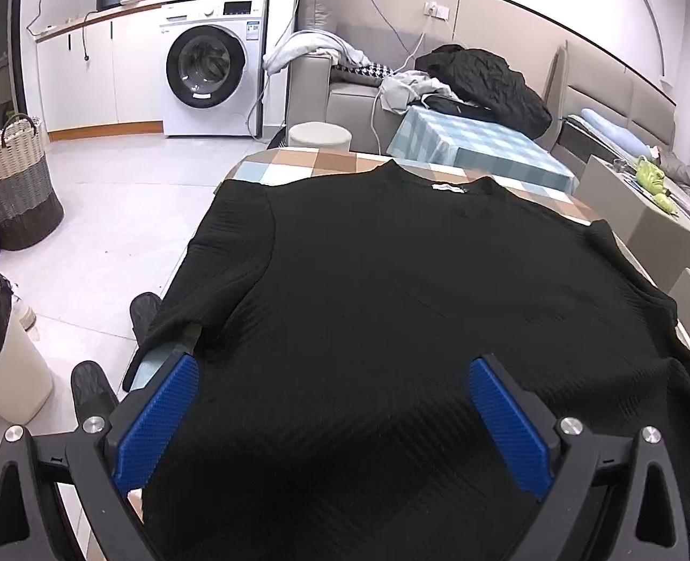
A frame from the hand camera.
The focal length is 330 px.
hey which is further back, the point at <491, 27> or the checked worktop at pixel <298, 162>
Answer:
the point at <491, 27>
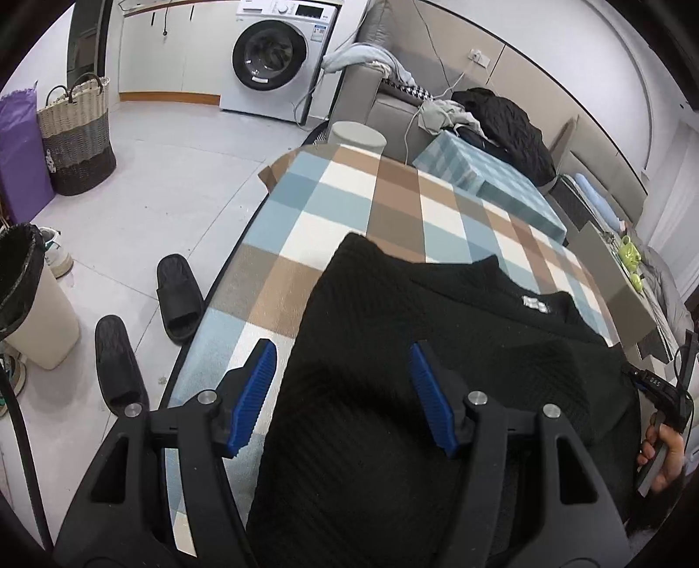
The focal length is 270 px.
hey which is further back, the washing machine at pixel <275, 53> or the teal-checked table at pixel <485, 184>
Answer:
the washing machine
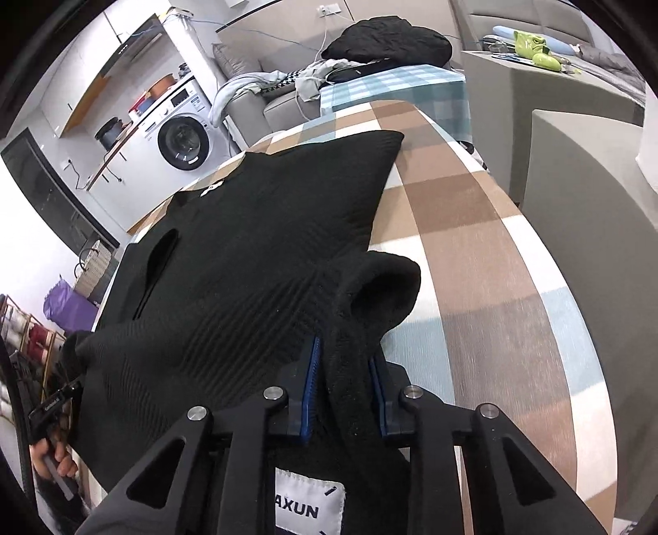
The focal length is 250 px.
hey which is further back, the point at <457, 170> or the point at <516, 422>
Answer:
the point at <457, 170>
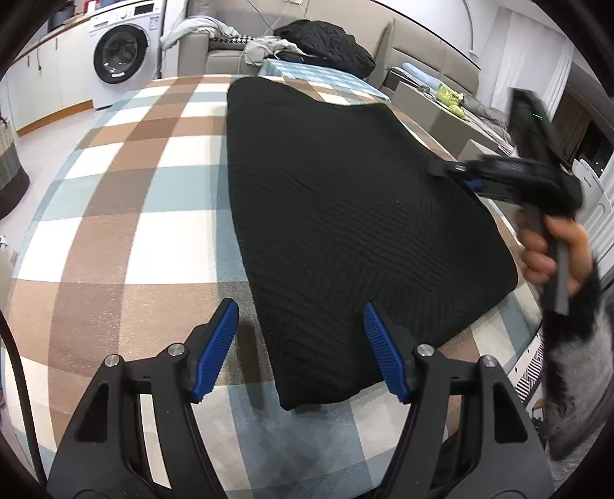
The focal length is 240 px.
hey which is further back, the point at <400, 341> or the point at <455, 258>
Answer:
the point at <455, 258>
